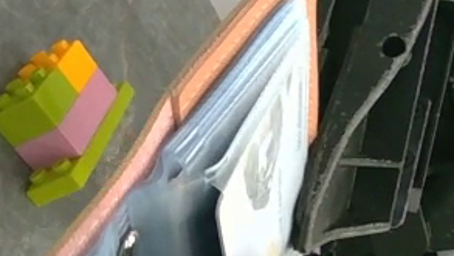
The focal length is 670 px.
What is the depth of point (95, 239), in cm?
10.2
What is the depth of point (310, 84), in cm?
17.8
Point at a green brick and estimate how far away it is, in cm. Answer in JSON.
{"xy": [37, 98], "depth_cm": 32.9}
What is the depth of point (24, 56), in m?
0.377
